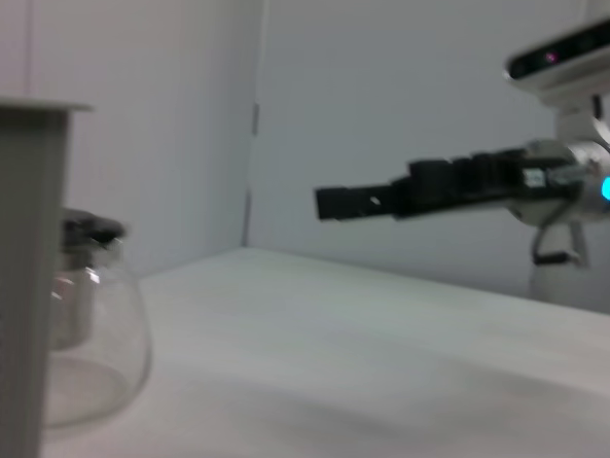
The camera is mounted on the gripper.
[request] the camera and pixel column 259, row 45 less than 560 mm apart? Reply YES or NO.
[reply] NO
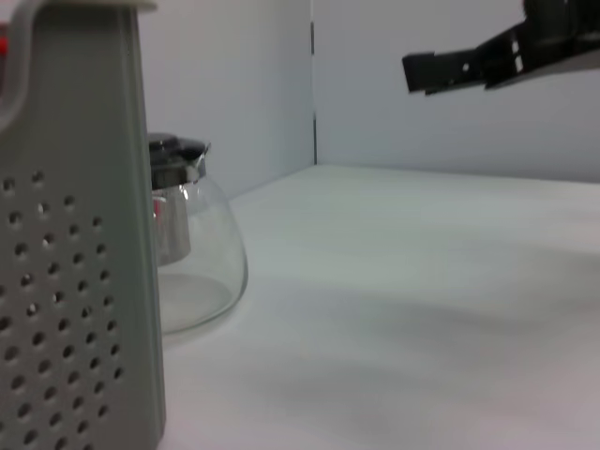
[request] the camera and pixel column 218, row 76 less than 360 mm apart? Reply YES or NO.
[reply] NO
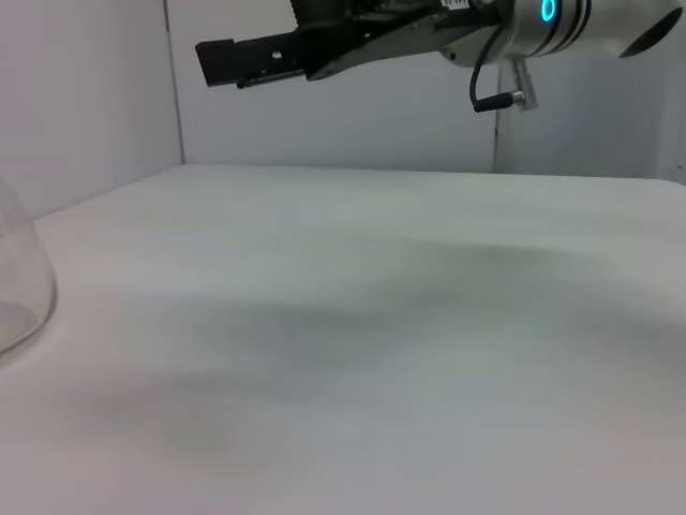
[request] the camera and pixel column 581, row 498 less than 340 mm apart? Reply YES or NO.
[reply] YES
